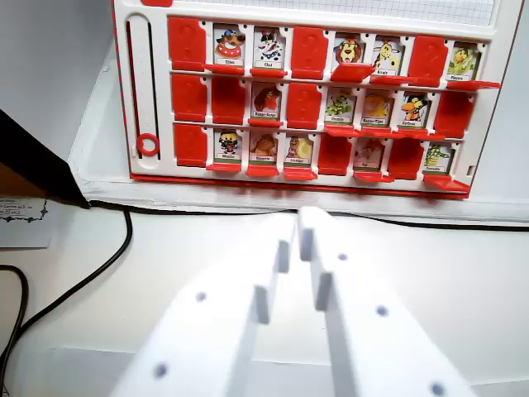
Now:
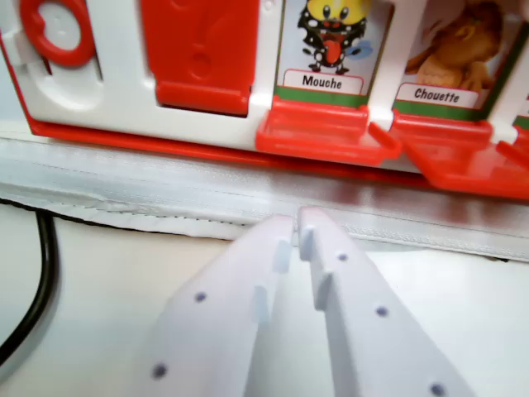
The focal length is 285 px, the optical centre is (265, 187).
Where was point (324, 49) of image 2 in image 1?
[227, 147]
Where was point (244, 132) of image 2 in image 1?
[205, 172]
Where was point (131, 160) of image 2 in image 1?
[165, 186]
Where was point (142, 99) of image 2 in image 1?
[172, 164]
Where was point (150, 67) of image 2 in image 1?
[175, 154]
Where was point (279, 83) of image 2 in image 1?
[215, 157]
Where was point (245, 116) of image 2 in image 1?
[205, 167]
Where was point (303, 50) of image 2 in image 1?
[221, 148]
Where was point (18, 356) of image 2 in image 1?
[115, 265]
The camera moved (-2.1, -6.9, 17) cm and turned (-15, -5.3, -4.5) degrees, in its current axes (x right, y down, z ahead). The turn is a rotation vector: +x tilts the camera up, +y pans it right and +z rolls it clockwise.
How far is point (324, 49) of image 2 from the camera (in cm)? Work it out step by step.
Same point in image 1: (227, 147)
Lens distortion: small
Corrected for the turn = (227, 147) rotated by (15, 5.3, 4.5) degrees = (258, 65)
Shift in x = 258 − 324 = -66 px
Pixels from centre = 258 − 265 = -7 px
Depth = (focal length × move right − pixels from centre × move ahead) ÷ shift = (285 × (-2.1) − (-7) × 17) ÷ (-66) = (-598.5 − (-119)) ÷ (-66) = -479.5 ÷ (-66) = 7.3 cm
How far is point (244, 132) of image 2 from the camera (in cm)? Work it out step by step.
Same point in image 1: (205, 172)
Lens distortion: small
Corrected for the turn = (205, 172) rotated by (15, 5.3, 4.5) degrees = (234, 91)
Shift in y = 91 − 132 = -41 px
Pixels from centre = 91 − 187 = -96 px
Depth = (focal length × move down − pixels from centre × move ahead) ÷ shift = (285 × (-6.9) − (-96) × 17) ÷ (-41) = (-1966.5 − (-1632)) ÷ (-41) = -334.5 ÷ (-41) = 8.2 cm
